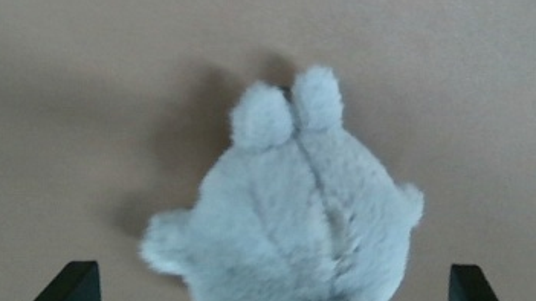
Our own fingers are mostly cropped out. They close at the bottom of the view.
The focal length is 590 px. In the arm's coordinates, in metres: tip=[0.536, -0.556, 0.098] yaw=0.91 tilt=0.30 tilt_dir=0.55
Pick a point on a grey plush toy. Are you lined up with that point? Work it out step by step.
Grey plush toy: at (287, 251)
Spot straight below the gripper: (247, 232)
Error right in the image ≈ 0.013 m
Error up in the image ≈ -0.005 m
Image right, in the arm's axes = (cos(yaw), sin(yaw)) = (cos(0.91), sin(0.91)) = (0.614, 0.790)
Image up, in the arm's axes = (-sin(yaw), cos(yaw)) = (-0.790, 0.614)
Move = error right · image right + error up · image up = 0.013 · (0.614, 0.790) + (-0.005) · (-0.790, 0.614) = (0.012, 0.007) m
New position = tip + move = (0.536, -0.556) + (0.012, 0.007) = (0.548, -0.549) m
Distance to move = √(0.012² + 0.007²) = 0.014 m
Lined up (within 0.02 m)? 0.014 < 0.02, so yes
